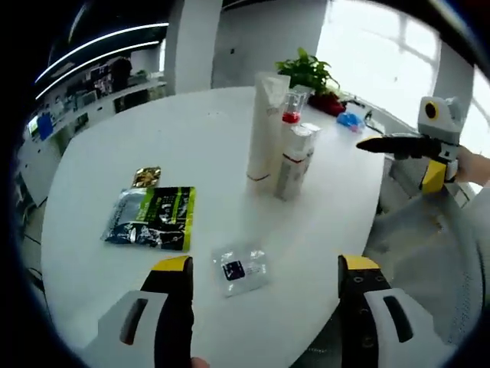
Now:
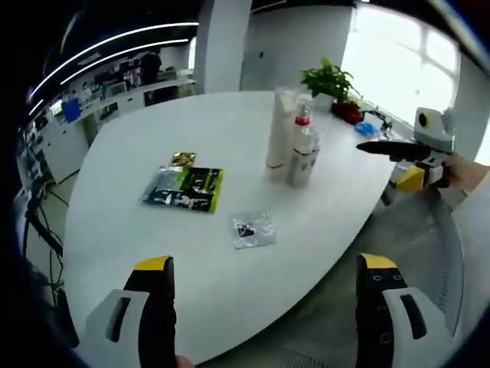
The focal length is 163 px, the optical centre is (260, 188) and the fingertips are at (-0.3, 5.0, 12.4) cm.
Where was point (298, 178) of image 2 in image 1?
[290, 190]
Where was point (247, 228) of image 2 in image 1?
[235, 267]
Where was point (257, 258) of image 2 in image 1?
[251, 306]
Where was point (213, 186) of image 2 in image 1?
[185, 212]
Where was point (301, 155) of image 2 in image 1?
[293, 162]
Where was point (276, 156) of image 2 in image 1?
[260, 165]
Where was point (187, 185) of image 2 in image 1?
[153, 214]
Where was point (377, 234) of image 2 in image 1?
[384, 247]
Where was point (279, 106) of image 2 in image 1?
[263, 101]
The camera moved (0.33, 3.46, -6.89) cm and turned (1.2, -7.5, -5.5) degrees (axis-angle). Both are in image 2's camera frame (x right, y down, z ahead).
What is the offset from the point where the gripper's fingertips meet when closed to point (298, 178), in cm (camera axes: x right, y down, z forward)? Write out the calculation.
In image 1: (290, 190)
Lens distortion: small
Corrected for the turn = (290, 190) rotated by (-1.2, 7.5, 5.5) degrees = (312, 198)
Shift in y = 198 − 178 = 20 px
Pixels from centre = 198 − 188 = 10 px
Depth = (focal length × move down − pixels from centre × move ahead) ÷ shift = (163 × 3.46 − 10 × (-6.89)) ÷ 20 = (563.98 − (-68.9)) ÷ 20 = 632.88 ÷ 20 = 31.6 cm
Right of the camera ≈ 7.6 cm
Down from the camera ≈ -2.1 cm
From the fingertips = (right, down, depth) − fingertips = (7.6, -2.1, 31.6) − (-0.3, 5.0, 12.4) = (7.9, -7.1, 19.2) cm
Between the fingers? no
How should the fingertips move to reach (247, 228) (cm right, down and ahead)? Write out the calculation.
In image 1: (235, 267)
Lens distortion: too large to triangulate
Depth ≈ 24.8 cm
Right of the camera = (x − centre x) × depth ÷ focal length = (247 − 260) × 24.8 ÷ 163 = -2.0 cm
Down from the camera = (y − centre y) × depth ÷ focal length = (228 − 188) × 24.8 ÷ 163 = 6.1 cm
From the fingertips = (right, down, depth) − fingertips = (-2.0, 6.1, 24.8) − (-0.3, 5.0, 12.4) = (-1.7, 1.1, 12.4) cm
Between the fingers? no
